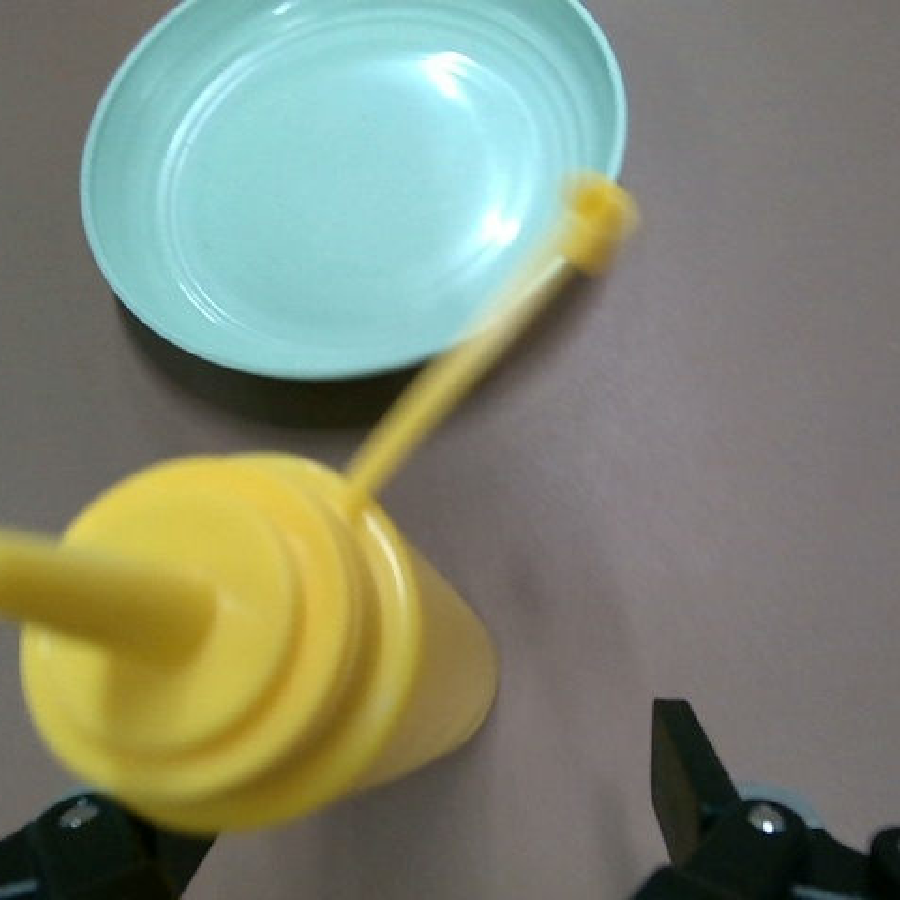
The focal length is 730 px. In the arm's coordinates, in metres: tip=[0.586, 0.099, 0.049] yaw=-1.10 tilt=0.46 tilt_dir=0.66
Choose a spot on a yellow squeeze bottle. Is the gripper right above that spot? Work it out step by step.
Yellow squeeze bottle: pixel (254, 638)
Spot straight below the gripper: (454, 717)
Gap right in the picture ≈ -0.009 m
Gap up in the picture ≈ 0.010 m
Picture right, in the arm's axes = (cos(yaw), sin(yaw)) = (cos(-1.10), sin(-1.10)) = (0.454, -0.891)
Picture up, in the arm's axes = (-sin(yaw), cos(yaw)) = (0.891, 0.454)
Move = gap right × picture right + gap up × picture up = -0.009 × (0.454, -0.891) + 0.010 × (0.891, 0.454) = (0.005, 0.013) m
Goal = tip + move = (0.586, 0.099) + (0.005, 0.013) = (0.591, 0.112) m
Distance to move = √(0.005² + 0.013²) = 0.014 m
Lined up (within 0.02 m)? 0.014 < 0.02, so yes
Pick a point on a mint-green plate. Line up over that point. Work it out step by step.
Mint-green plate: pixel (347, 169)
Spot straight below the gripper: (454, 717)
Gap right in the picture ≈ -0.050 m
Gap up in the picture ≈ 0.201 m
Picture right, in the arm's axes = (cos(yaw), sin(yaw)) = (cos(-1.10), sin(-1.10)) = (0.454, -0.891)
Picture up, in the arm's axes = (-sin(yaw), cos(yaw)) = (0.891, 0.454)
Move = gap right × picture right + gap up × picture up = -0.050 × (0.454, -0.891) + 0.201 × (0.891, 0.454) = (0.156, 0.136) m
Goal = tip + move = (0.586, 0.099) + (0.156, 0.136) = (0.742, 0.235) m
Distance to move = √(0.156² + 0.136²) = 0.207 m
Lined up before the move (within 0.02 m)? 0.207 ≥ 0.02, so no
